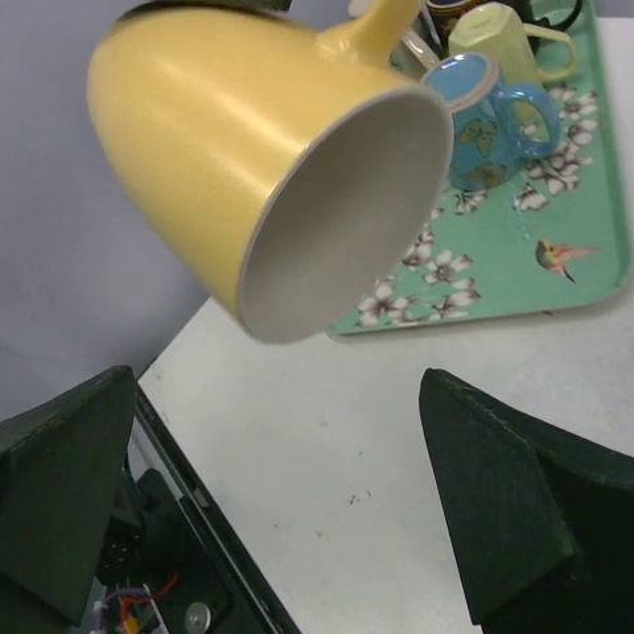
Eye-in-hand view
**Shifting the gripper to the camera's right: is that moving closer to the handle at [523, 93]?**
yes

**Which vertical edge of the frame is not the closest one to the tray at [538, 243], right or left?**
left

